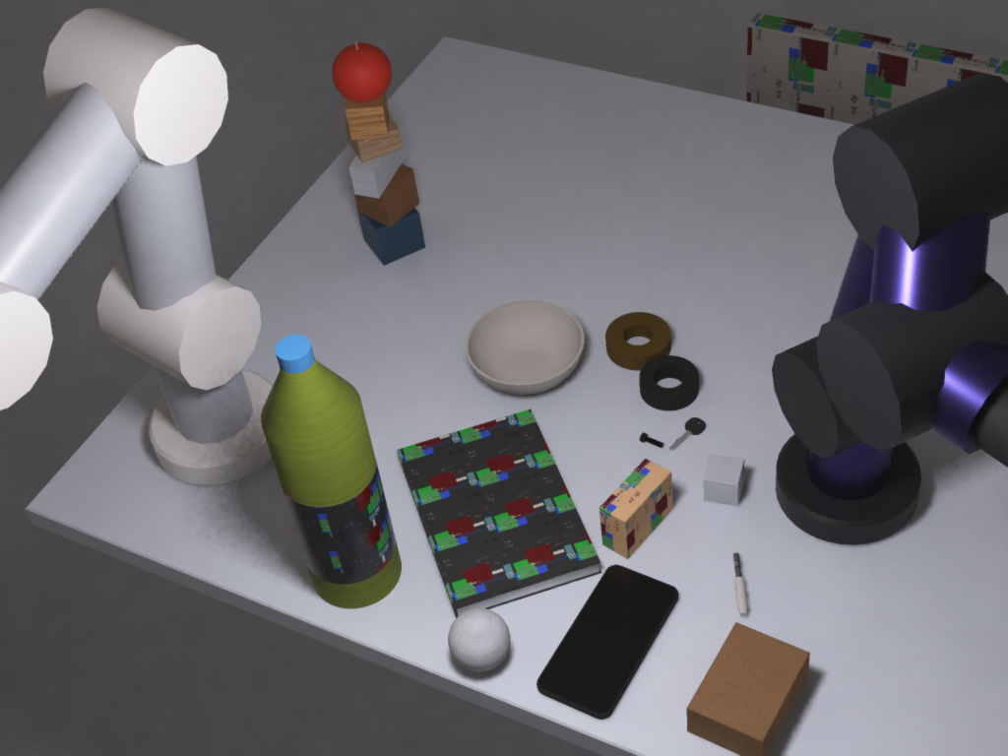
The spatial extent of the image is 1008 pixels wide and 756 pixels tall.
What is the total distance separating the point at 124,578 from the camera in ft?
8.720

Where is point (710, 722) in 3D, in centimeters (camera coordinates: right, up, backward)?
(17.5, -29.2, -129.2)

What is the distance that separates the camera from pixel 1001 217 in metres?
1.737

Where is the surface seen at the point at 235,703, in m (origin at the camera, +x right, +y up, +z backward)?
(-0.433, -0.525, -2.458)

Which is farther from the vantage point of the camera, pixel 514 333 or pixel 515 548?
pixel 514 333

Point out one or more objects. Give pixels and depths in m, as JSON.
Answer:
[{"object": "block", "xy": [724, 479], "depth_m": 1.471}, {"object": "cube", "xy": [393, 236], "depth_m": 1.764}]

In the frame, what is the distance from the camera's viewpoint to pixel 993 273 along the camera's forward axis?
1.676m

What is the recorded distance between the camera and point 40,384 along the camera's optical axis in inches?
118.70

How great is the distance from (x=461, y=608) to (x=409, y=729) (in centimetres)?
103.0

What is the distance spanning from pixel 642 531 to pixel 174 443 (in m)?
0.494

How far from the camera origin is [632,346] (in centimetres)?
162.8

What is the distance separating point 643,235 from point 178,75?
66.3 centimetres

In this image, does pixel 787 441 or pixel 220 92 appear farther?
pixel 787 441

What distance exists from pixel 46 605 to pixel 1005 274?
1.727m

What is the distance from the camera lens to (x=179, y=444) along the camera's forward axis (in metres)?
1.574

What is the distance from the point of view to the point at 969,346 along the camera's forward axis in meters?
1.080

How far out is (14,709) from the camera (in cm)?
249.4

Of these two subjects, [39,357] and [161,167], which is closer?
[39,357]
